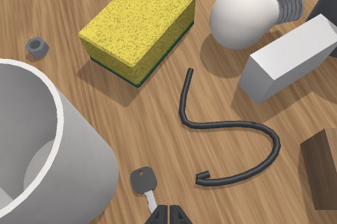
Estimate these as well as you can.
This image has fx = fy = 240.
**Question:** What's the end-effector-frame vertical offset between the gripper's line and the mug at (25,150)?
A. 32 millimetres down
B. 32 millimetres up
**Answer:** B.

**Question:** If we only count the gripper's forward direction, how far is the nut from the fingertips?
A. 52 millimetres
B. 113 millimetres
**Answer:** B.

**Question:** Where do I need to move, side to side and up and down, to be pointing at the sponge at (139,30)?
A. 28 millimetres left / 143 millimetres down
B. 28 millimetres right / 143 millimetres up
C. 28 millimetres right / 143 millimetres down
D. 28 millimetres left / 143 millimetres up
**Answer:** D.

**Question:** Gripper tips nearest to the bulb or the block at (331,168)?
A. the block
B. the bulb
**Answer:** A.

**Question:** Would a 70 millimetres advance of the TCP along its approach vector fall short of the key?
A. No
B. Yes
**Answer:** A.

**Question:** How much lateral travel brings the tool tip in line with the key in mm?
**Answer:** 20 millimetres left

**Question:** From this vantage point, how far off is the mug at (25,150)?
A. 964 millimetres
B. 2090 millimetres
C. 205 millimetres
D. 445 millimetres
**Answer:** C.

